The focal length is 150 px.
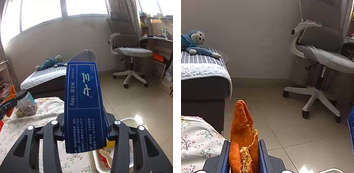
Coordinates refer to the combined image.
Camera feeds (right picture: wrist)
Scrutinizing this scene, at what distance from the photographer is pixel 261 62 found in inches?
54.79

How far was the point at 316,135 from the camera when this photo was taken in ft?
3.196

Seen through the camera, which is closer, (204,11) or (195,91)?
(195,91)

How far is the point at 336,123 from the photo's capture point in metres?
1.178

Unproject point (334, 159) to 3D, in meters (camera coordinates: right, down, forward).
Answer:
(0.419, 0.415, 0.797)

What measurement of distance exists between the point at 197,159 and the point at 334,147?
865mm

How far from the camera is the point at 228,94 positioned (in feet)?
2.195

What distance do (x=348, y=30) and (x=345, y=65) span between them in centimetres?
79.8

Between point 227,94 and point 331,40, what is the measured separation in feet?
3.532

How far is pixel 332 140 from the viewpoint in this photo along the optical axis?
0.964 metres

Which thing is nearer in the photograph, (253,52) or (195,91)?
(195,91)

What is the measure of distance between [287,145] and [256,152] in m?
0.805

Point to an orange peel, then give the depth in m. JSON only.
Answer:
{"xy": [243, 152], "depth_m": 0.093}

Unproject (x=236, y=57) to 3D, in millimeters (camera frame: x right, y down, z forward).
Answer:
(-254, -244, 1274)

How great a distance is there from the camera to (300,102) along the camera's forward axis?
1.347 metres

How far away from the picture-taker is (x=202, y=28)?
104.7cm

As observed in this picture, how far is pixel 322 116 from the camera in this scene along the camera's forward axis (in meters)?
1.215
